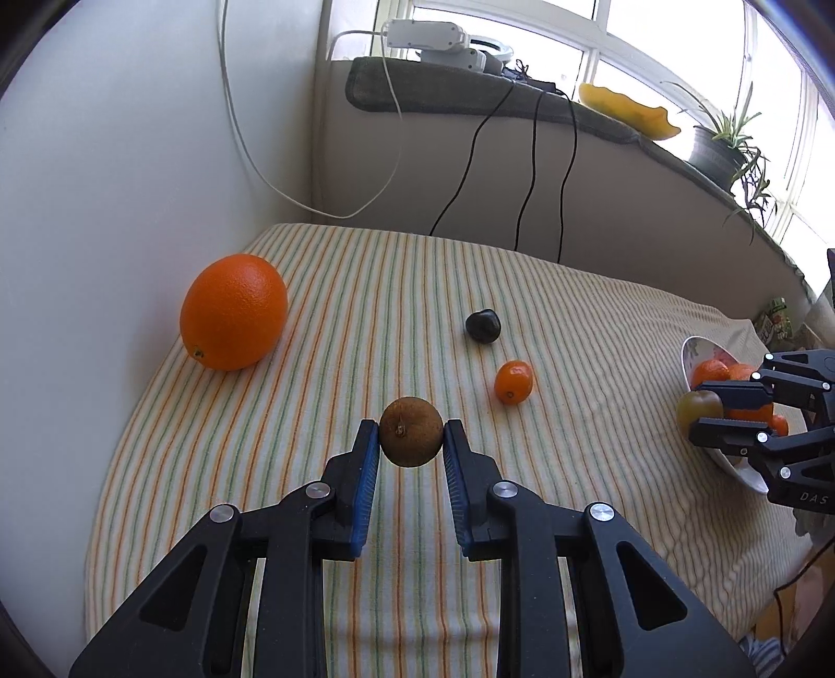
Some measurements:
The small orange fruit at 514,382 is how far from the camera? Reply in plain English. In this image, the depth of the small orange fruit at 514,382 is roughly 180 millimetres.
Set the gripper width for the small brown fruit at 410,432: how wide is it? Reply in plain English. In reality, the small brown fruit at 410,432 is 23 millimetres wide.
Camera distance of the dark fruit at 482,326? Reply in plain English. As far as I can tell, the dark fruit at 482,326 is 214 millimetres from the camera.
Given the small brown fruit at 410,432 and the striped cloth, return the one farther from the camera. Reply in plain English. Seen from the camera, of the small brown fruit at 410,432 and the striped cloth the further one is the striped cloth.
